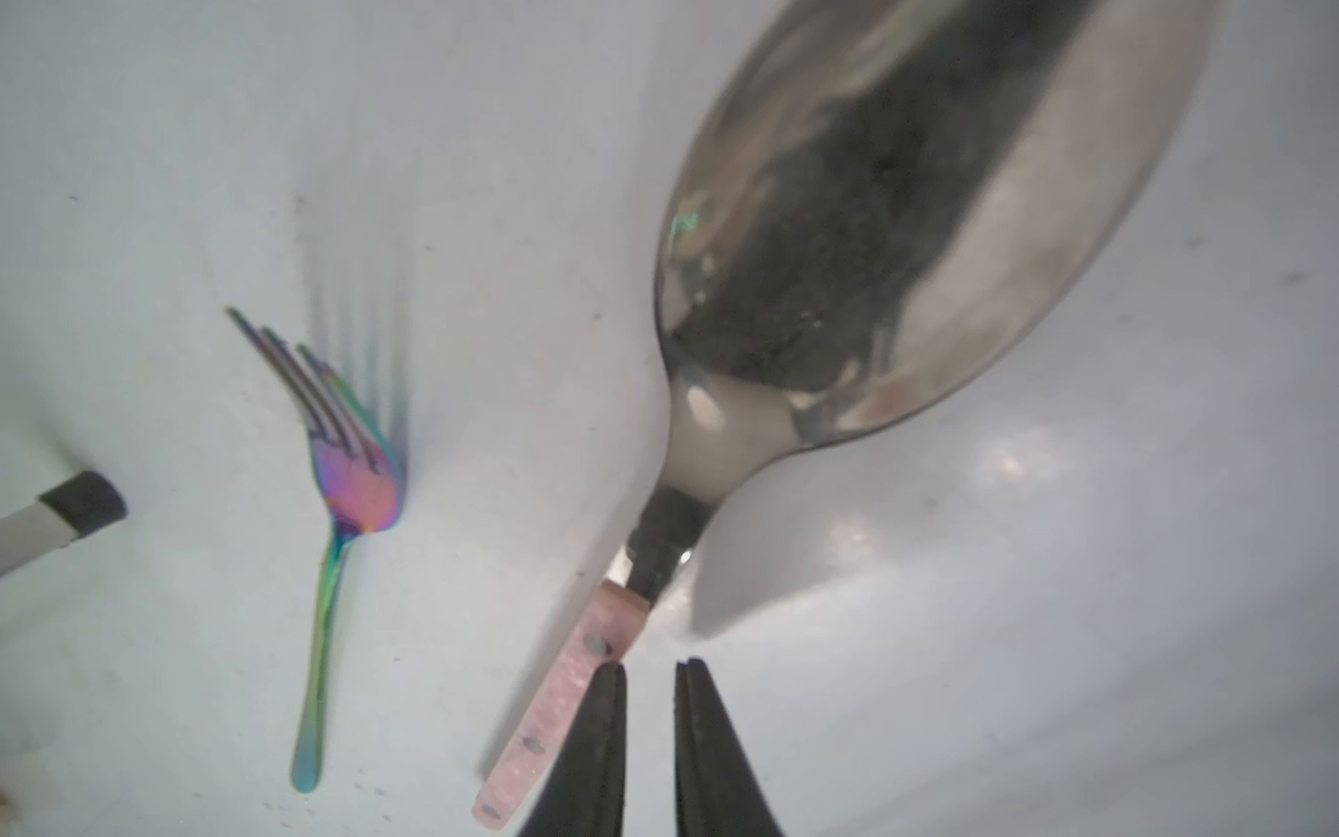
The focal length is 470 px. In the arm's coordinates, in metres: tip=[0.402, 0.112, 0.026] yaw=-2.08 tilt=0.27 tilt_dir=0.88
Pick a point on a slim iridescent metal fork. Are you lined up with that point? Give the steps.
Slim iridescent metal fork: at (356, 466)
Going straight down, the gripper lands at: (672, 646)
Gap right in the image ≈ -0.073 m
Gap up in the image ≈ 0.032 m
Image right, in the arm's axes = (cos(yaw), sin(yaw)) = (cos(-2.08), sin(-2.08)) = (-0.487, -0.873)
Image up, in the arm's axes = (-sin(yaw), cos(yaw)) = (0.873, -0.487)
Move = gap right × image right + gap up × image up = -0.073 × (-0.487, -0.873) + 0.032 × (0.873, -0.487) = (0.063, 0.048) m
Target = tip + move = (0.402, 0.112) + (0.063, 0.048) = (0.465, 0.160) m
Length of the move = √(0.063² + 0.048²) = 0.079 m
Lined up (within 0.02 m)? 0.079 ≥ 0.02, so no
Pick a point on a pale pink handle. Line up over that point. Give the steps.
Pale pink handle: at (611, 620)
Going straight down, the gripper lands at: (672, 646)
Gap right in the image ≈ -0.009 m
Gap up in the image ≈ 0.016 m
Image right, in the arm's axes = (cos(yaw), sin(yaw)) = (cos(-2.08), sin(-2.08)) = (-0.487, -0.873)
Image up, in the arm's axes = (-sin(yaw), cos(yaw)) = (0.873, -0.487)
Move = gap right × image right + gap up × image up = -0.009 × (-0.487, -0.873) + 0.016 × (0.873, -0.487) = (0.018, 0.000) m
Target = tip + move = (0.402, 0.112) + (0.018, 0.000) = (0.420, 0.112) m
Length of the move = √(0.018² + 0.000²) = 0.018 m
Already lined up (within 0.02 m)? 0.018 < 0.02, so yes
